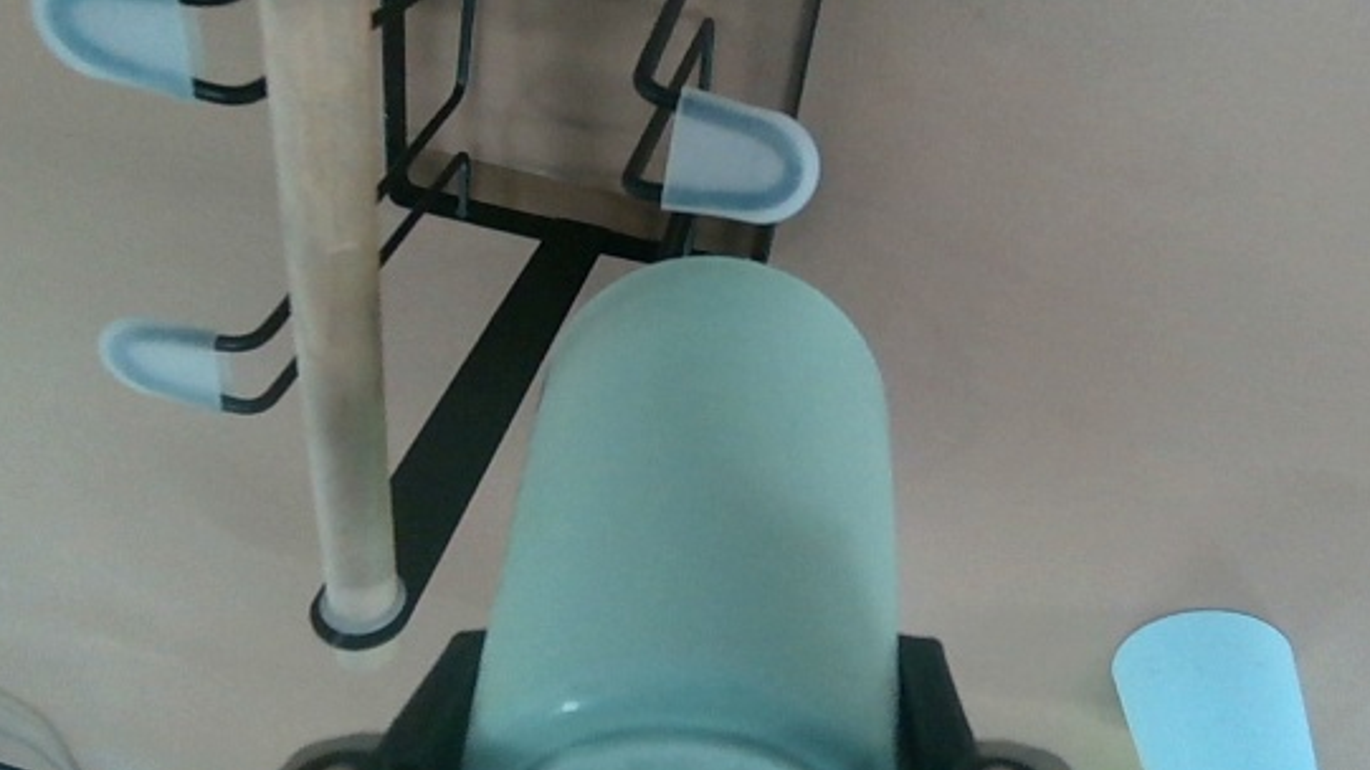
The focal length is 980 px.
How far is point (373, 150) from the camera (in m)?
0.14
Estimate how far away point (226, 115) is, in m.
0.34
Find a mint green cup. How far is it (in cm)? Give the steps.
Position in the image: (700, 553)
Endpoints: (497, 593), (895, 593)
Size in pixels = 895 - 497 = 398 px
Actual size ≈ 5.5 cm
Depth = focal length × actual size / size in pixels = 980 × 5.5 / 398 = 13.5 cm
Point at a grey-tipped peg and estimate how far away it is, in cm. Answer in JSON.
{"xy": [740, 168], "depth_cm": 15.9}
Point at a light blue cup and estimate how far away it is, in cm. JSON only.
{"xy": [1219, 730], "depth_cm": 38.0}
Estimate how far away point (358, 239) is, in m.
0.15
